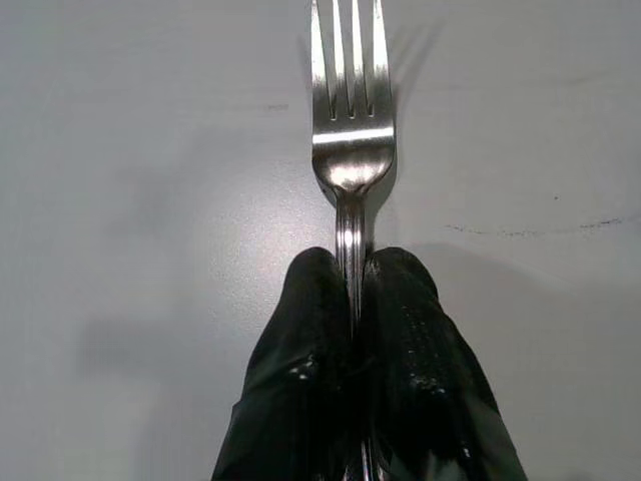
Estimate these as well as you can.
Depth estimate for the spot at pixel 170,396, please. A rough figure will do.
Roughly 11 centimetres from the viewpoint.
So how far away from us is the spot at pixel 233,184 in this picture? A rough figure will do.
Maybe 12 centimetres.
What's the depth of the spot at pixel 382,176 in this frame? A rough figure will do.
About 11 centimetres from the camera.
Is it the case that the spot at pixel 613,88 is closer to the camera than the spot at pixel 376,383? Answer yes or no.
no
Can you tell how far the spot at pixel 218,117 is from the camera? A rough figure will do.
Looks like 13 centimetres.
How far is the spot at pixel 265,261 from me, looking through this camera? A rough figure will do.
I'd estimate 12 centimetres.
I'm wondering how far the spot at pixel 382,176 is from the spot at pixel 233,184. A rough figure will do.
Approximately 5 centimetres.
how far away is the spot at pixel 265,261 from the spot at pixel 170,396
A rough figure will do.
Looks like 4 centimetres.
